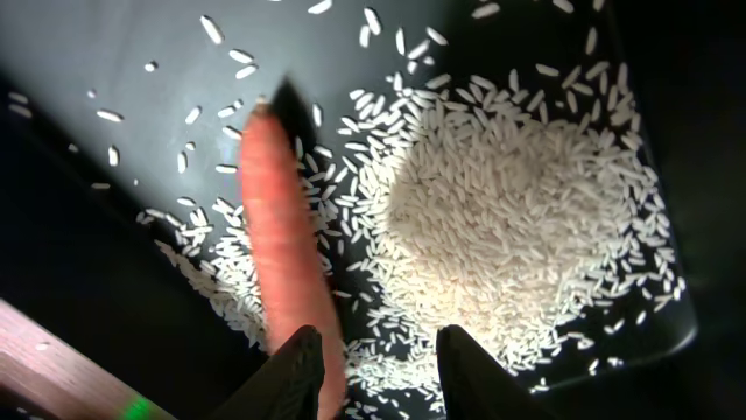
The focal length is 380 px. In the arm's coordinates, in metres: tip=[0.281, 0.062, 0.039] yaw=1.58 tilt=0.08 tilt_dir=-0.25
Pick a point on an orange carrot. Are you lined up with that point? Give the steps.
Orange carrot: pixel (283, 233)
Spot straight below the gripper: (375, 236)
Error right in the image ≈ -0.029 m
Error up in the image ≈ 0.010 m
Image right, in the arm's axes = (cos(yaw), sin(yaw)) = (cos(1.58), sin(1.58)) = (-0.009, 1.000)
Image up, in the arm's axes = (-sin(yaw), cos(yaw)) = (-1.000, -0.009)
Move = error right × image right + error up × image up = -0.029 × (-0.009, 1.000) + 0.010 × (-1.000, -0.009) = (-0.010, -0.029) m
New position = tip + move = (0.281, 0.062) + (-0.010, -0.029) = (0.271, 0.033) m
Length of the move = √((-0.010)² + (-0.029)²) = 0.031 m
Lined up (within 0.02 m)? 0.031 ≥ 0.02, so no
